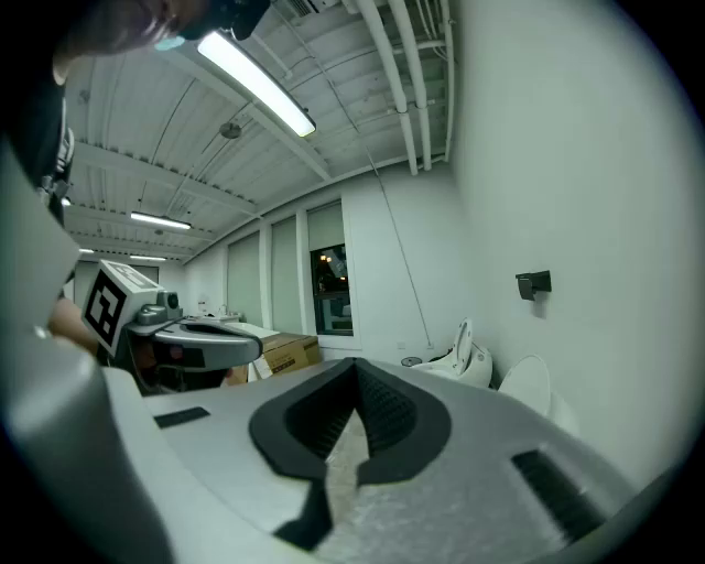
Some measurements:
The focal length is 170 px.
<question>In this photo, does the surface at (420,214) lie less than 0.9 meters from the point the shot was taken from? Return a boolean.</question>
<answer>false</answer>
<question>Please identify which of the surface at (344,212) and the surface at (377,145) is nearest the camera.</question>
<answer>surface at (377,145)</answer>
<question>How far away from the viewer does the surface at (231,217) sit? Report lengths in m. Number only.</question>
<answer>2.95</answer>
